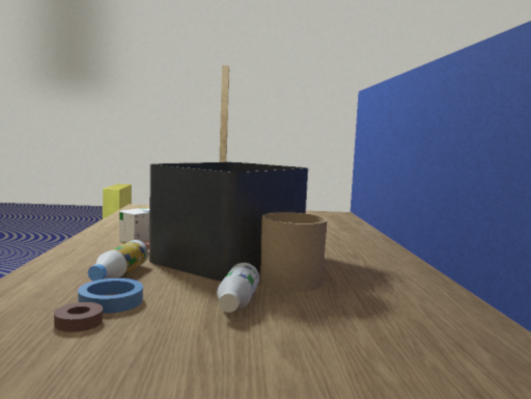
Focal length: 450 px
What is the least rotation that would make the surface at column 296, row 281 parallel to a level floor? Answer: 88 degrees
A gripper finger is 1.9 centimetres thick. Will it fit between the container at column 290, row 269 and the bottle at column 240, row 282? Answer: yes
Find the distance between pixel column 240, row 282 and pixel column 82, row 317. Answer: 23.7 centimetres
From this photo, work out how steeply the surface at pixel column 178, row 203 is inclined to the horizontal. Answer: 90 degrees
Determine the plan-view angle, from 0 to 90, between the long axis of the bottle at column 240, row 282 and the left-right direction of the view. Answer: 82 degrees
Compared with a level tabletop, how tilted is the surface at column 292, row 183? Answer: 90 degrees
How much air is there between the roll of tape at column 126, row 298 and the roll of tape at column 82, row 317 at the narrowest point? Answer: 0.6 centimetres
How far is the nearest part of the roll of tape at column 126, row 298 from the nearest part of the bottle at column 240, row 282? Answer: 12.7 centimetres
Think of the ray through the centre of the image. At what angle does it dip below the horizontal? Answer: 8 degrees
